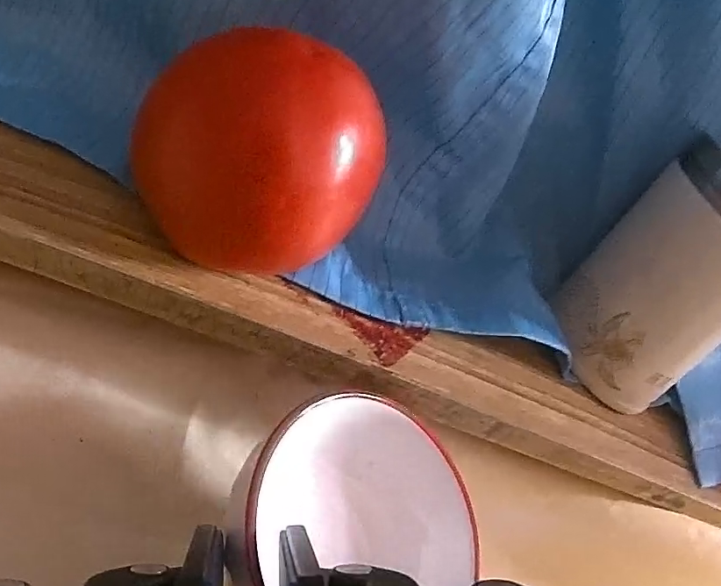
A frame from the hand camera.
From the surface at (576, 23) to the surface at (115, 257) it is 7.1 inches.
Along the camera's viewing axis, the surface at (146, 474) is 7.7 inches out.
In this image, the depth of the surface at (115, 257) is roughly 6.7 inches.
The depth of the surface at (576, 23) is 8.6 inches.
For the surface at (528, 518) versus the surface at (304, 1), the deeper object is the surface at (528, 518).
The distance from the camera to the surface at (5, 189) is 6.5 inches.
The surface at (253, 117) lies at roughly 6.2 inches from the camera.
